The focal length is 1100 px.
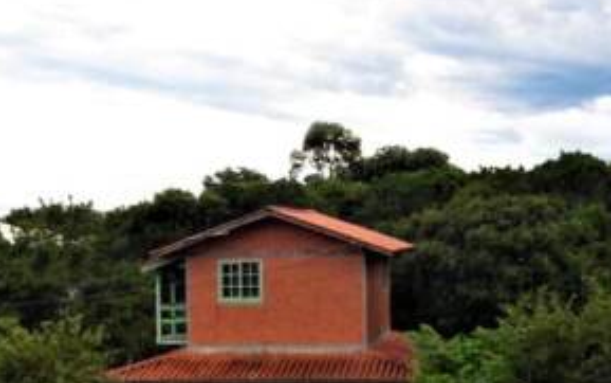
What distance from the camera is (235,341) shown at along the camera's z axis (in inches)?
1021

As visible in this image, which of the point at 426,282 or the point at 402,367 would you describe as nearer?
the point at 402,367

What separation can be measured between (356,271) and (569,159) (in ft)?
72.5

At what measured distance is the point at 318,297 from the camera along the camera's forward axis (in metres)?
25.7

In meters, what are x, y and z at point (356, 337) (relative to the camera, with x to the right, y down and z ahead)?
(1.19, 3.42, 25.55)

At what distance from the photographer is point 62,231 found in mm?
37240

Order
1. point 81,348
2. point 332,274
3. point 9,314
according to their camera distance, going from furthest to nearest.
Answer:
point 9,314, point 332,274, point 81,348

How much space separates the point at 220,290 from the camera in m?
26.1

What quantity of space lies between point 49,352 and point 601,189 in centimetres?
2838

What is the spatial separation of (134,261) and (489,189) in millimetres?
13739

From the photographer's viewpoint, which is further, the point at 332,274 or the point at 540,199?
the point at 540,199

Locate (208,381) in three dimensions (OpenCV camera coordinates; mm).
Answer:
(-2139, 4182, 23956)

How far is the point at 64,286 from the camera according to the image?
33688mm

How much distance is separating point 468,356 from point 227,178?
3194 centimetres

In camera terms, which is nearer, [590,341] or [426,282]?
[590,341]

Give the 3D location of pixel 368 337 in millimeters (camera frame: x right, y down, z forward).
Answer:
(1539, 3542, 26469)

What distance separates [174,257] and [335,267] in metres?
4.00

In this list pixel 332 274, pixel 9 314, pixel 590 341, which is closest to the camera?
pixel 590 341

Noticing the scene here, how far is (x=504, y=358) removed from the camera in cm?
1792

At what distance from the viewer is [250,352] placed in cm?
2583

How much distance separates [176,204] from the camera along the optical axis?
143ft

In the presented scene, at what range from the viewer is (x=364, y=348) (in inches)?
1011

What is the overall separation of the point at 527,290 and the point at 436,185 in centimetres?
1418
